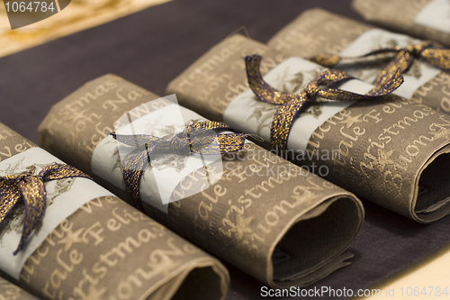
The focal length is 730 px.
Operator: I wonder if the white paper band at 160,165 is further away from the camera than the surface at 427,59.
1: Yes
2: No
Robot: 2
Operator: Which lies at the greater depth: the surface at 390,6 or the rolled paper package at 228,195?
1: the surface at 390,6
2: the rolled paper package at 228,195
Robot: 1
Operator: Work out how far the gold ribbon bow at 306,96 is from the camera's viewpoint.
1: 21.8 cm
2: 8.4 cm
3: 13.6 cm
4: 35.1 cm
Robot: 4
